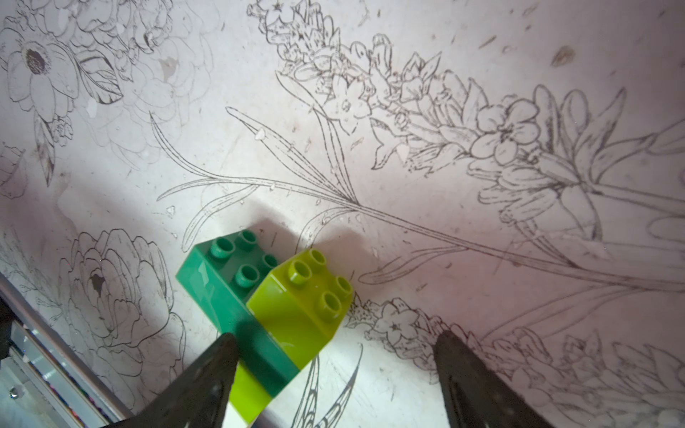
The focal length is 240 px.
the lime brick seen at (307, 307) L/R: Left.
